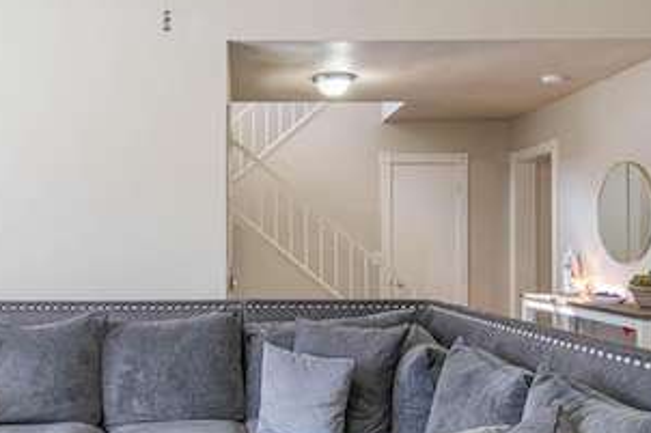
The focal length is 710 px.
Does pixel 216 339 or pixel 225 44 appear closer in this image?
pixel 216 339

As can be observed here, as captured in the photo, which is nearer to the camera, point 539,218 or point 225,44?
point 225,44

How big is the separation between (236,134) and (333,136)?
0.91 metres

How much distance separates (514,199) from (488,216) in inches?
10.6

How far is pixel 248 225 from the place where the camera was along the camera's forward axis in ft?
19.7

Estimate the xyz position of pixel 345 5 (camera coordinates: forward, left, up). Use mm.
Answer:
(3891, -90, 1082)

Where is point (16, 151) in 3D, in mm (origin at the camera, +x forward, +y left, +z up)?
(3723, 1648, 340)

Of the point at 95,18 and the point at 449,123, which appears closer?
the point at 95,18

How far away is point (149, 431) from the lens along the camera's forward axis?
290 centimetres

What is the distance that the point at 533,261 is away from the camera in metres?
6.65

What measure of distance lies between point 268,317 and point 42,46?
6.15 ft

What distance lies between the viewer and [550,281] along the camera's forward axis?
6.49 metres

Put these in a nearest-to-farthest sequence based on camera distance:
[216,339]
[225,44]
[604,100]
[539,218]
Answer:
1. [216,339]
2. [225,44]
3. [604,100]
4. [539,218]

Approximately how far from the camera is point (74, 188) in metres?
3.74

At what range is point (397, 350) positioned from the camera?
3009 millimetres

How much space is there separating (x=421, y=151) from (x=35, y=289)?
4043 millimetres

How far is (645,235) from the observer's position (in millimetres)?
4497

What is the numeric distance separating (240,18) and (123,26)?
62 cm

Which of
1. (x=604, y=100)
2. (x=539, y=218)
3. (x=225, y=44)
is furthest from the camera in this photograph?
(x=539, y=218)

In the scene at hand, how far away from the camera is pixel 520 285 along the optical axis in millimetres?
6603

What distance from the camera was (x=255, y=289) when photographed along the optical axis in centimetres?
601

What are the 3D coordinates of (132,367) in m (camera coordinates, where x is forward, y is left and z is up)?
(3.16, 0.89, -0.69)

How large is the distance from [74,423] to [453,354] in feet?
5.58
